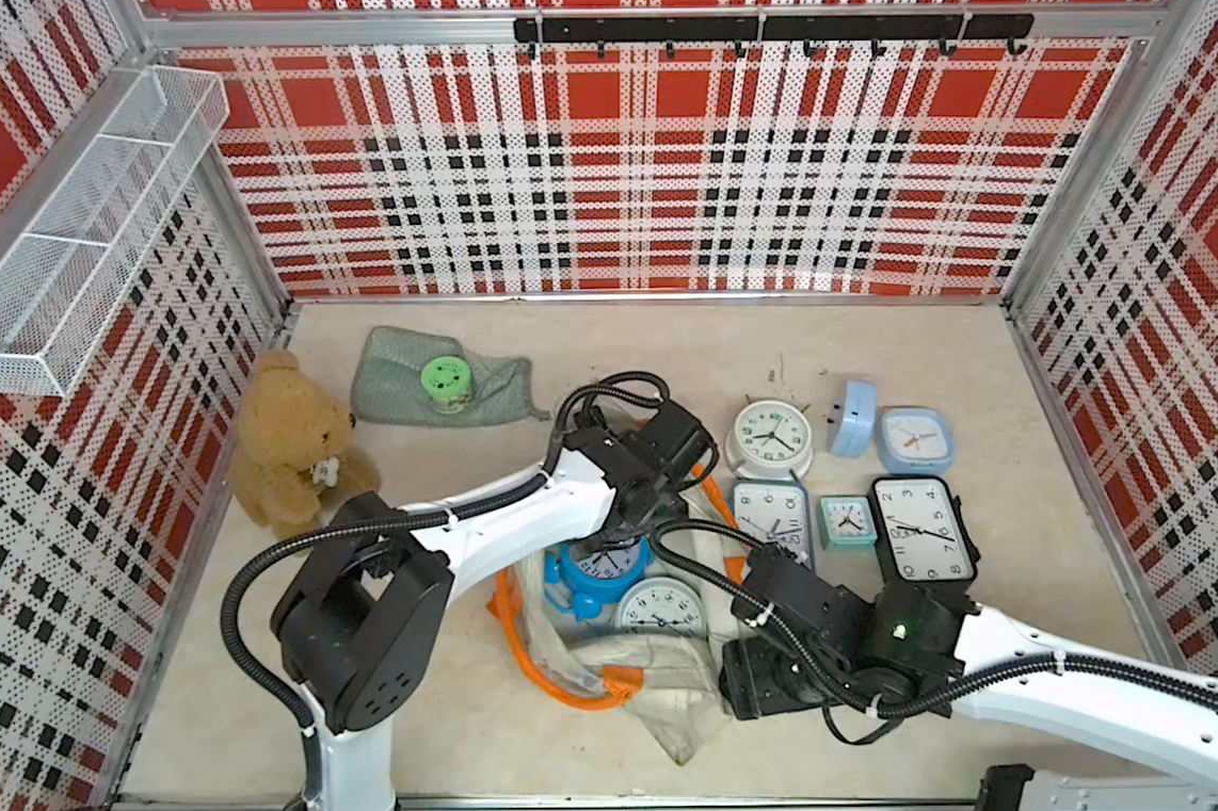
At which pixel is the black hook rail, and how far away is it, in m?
(949, 29), 0.905 m
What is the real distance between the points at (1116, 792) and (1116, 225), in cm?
74.5
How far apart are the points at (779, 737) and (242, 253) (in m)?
0.966
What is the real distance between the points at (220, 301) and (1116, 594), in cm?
124.0
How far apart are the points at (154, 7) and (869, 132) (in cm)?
89.1
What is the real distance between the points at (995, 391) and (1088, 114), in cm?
38.6
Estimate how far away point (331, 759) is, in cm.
55.1
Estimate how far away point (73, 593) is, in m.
0.809
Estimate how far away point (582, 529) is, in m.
0.627
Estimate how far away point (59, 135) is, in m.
0.795
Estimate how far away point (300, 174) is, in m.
1.092
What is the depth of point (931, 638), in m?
0.530
